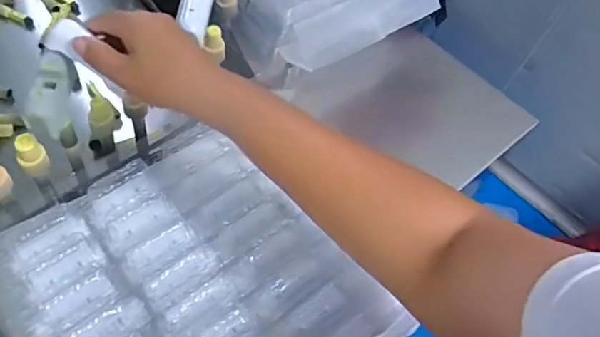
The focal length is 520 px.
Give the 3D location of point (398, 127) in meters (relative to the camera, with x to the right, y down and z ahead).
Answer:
(0.170, -0.077, 0.966)

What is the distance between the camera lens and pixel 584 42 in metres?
1.50

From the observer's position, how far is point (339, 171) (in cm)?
37.0

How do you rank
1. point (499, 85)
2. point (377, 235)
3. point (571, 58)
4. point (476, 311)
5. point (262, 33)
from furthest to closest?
point (499, 85)
point (571, 58)
point (262, 33)
point (377, 235)
point (476, 311)

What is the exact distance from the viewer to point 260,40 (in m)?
0.72

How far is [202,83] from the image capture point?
1.237ft

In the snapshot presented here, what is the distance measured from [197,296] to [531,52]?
1.38m

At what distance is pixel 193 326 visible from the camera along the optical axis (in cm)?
46.4

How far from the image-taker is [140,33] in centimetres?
37.7

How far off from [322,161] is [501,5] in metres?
1.39

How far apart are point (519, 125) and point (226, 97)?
0.59m

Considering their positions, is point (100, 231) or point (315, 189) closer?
point (315, 189)

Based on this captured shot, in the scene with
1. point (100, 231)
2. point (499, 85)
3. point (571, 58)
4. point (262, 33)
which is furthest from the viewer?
point (499, 85)

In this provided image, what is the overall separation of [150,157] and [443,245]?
0.30 meters

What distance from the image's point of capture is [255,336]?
467mm

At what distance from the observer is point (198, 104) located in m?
0.38

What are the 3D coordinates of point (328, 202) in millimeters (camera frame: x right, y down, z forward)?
(18, 23, 386)

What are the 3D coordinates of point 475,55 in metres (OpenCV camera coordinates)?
(0.521, -0.347, 1.656)

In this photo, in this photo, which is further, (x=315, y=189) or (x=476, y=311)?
(x=315, y=189)

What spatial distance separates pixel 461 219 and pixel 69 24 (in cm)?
33.1

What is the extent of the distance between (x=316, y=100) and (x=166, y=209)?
0.55 meters

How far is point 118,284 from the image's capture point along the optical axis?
46.7 centimetres

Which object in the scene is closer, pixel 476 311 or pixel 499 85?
pixel 476 311
